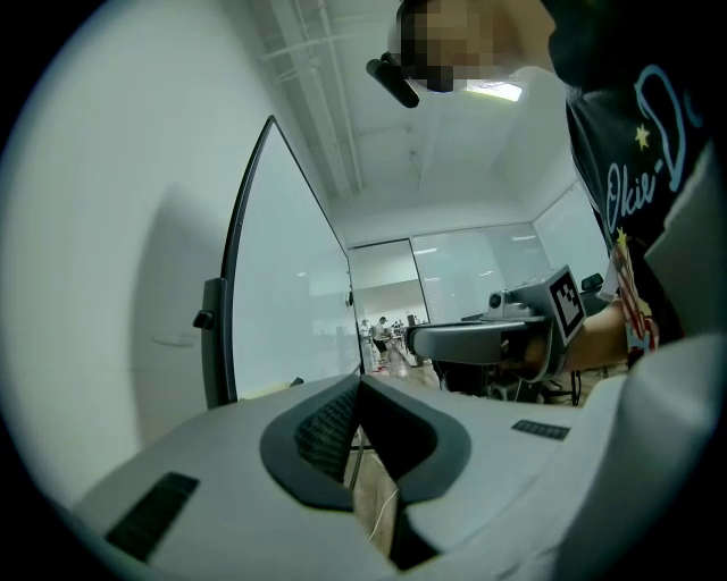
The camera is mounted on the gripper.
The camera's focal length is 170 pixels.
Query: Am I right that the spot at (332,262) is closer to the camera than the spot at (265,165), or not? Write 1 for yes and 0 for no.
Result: 0
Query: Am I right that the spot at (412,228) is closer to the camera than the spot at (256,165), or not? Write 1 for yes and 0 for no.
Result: 0
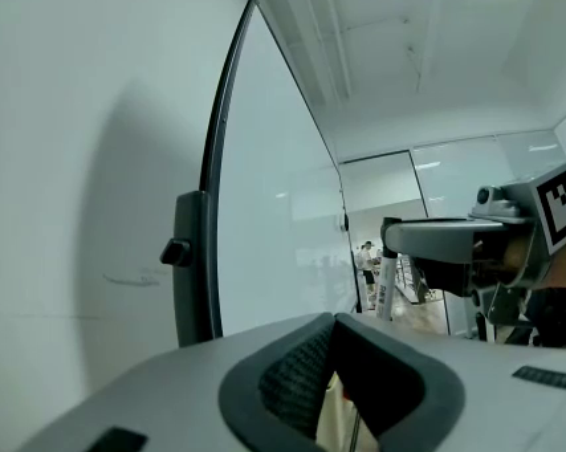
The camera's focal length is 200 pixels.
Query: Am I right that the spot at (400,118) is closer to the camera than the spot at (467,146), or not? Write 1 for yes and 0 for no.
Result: 0
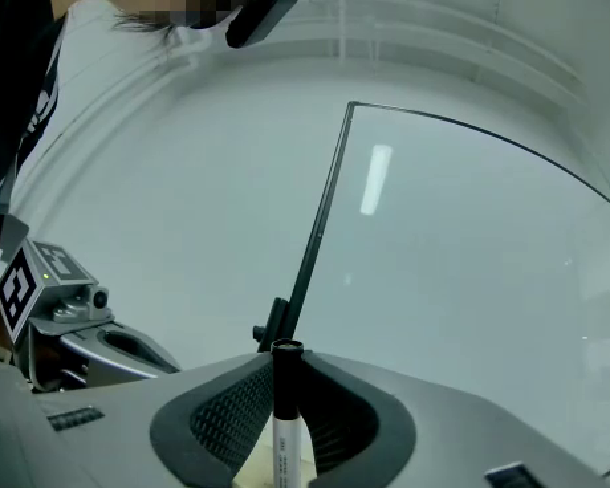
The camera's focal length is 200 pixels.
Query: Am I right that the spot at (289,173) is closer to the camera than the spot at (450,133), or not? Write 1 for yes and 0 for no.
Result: 0
